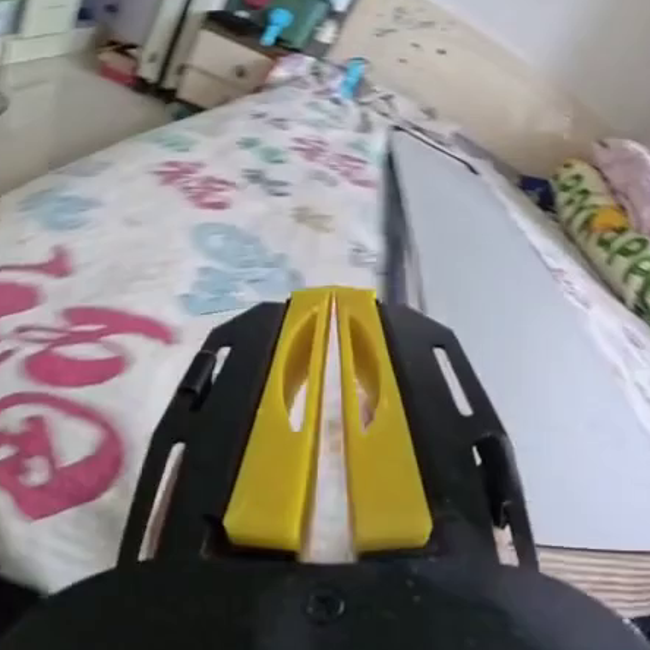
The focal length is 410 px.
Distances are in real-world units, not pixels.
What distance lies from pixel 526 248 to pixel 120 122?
7.226ft

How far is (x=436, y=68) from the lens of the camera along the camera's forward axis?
212.9 cm

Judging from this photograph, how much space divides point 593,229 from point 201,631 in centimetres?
220.3

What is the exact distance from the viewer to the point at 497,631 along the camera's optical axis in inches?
1.75

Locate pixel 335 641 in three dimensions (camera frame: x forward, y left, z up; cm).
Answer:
(4.5, -0.1, -4.1)

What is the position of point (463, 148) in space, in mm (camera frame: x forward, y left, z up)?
(2050, -763, 959)

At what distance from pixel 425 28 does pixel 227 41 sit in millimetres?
1184

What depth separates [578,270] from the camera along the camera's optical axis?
1.514m

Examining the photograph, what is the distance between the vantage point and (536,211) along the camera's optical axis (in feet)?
6.045

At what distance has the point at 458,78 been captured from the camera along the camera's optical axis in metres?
2.139

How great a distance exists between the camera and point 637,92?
6.202 ft

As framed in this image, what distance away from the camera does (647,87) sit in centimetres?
184.9

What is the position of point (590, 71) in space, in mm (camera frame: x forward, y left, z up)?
(1914, -1660, 1540)

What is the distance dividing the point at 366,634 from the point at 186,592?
1.00 inches

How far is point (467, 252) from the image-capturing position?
1.175 metres

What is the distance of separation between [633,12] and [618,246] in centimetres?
166.6

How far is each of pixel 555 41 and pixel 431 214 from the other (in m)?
1.803

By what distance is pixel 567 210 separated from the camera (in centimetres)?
195.5
